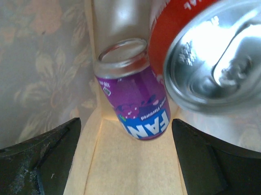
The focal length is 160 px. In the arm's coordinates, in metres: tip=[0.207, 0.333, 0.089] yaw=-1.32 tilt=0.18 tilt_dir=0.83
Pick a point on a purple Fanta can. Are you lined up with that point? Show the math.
Purple Fanta can: pixel (136, 103)
Where the gripper would land: (127, 112)
Offset right in the picture ~ 0.008 m
Offset up in the picture ~ 0.011 m
Picture right, in the arm's axes = (cos(yaw), sin(yaw)) = (cos(-1.32), sin(-1.32)) = (0.248, -0.969)
Picture up, in the arm's axes = (-sin(yaw), cos(yaw)) = (0.969, 0.248)
Move = offset right * picture right + offset up * picture up = 0.008 * (0.248, -0.969) + 0.011 * (0.969, 0.248) = (0.013, -0.005) m
New position = tip + move = (0.207, 0.333) + (0.013, -0.005) = (0.220, 0.328) m
Length of the move = sqrt(0.013**2 + (-0.005)**2) = 0.014 m
Lined up (within 0.02 m)? 0.014 < 0.02, so yes
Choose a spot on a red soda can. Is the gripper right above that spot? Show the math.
Red soda can: pixel (204, 57)
Where the gripper would land: (127, 112)
Offset right in the picture ~ 0.033 m
Offset up in the picture ~ 0.088 m
Picture right, in the arm's axes = (cos(yaw), sin(yaw)) = (cos(-1.32), sin(-1.32)) = (0.248, -0.969)
Picture up, in the arm's axes = (-sin(yaw), cos(yaw)) = (0.969, 0.248)
Move = offset right * picture right + offset up * picture up = 0.033 * (0.248, -0.969) + 0.088 * (0.969, 0.248) = (0.093, -0.010) m
New position = tip + move = (0.207, 0.333) + (0.093, -0.010) = (0.300, 0.323) m
Length of the move = sqrt(0.093**2 + (-0.010)**2) = 0.094 m
Lined up (within 0.02 m)? 0.094 >= 0.02, so no
